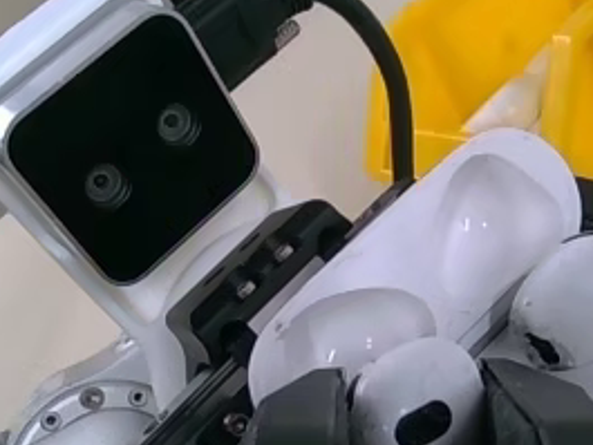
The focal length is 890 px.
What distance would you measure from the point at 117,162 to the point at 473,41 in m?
0.291

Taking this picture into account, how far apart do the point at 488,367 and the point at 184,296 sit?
0.359 ft

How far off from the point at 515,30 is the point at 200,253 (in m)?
0.300

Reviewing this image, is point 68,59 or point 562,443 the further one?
point 68,59

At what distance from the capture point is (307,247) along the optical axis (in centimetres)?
18.2

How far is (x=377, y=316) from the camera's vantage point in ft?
0.380

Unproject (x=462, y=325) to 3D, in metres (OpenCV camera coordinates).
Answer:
(0.023, 0.014, 0.120)

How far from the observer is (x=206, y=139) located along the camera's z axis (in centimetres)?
19.0

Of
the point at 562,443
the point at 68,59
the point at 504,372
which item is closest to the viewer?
the point at 562,443

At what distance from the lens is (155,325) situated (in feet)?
0.642

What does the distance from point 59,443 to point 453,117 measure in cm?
26.3

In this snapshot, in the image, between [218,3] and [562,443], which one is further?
[218,3]

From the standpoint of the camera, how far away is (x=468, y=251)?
0.399 feet

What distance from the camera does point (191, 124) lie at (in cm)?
18.7

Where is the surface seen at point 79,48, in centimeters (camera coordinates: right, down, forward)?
(-4.1, -3.3, 17.6)

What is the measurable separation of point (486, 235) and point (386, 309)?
0.060ft

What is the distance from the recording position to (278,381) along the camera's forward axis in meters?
0.116

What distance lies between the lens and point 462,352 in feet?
0.318

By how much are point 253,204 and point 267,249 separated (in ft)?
0.072

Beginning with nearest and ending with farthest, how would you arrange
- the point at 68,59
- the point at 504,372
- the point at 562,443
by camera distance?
1. the point at 562,443
2. the point at 504,372
3. the point at 68,59

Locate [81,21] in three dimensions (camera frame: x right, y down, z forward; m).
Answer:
(-0.040, -0.038, 0.177)

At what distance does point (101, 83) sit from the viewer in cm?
17.5
